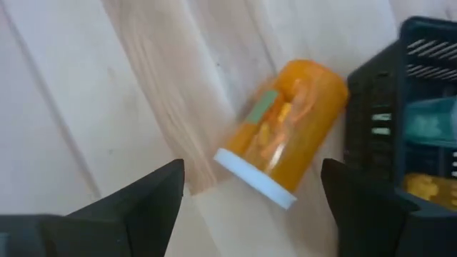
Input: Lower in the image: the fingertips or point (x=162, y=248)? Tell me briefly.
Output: Point (x=162, y=248) is lower in the image.
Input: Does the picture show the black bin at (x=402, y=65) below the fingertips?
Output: No.
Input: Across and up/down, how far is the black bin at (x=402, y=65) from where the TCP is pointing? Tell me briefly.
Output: Jog 0.062 metres to the right and 0.048 metres up.
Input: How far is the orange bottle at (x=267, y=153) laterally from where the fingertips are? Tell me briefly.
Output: 0.007 metres to the right, roughly.
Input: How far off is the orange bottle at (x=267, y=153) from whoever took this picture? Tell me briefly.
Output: That's 0.114 metres.
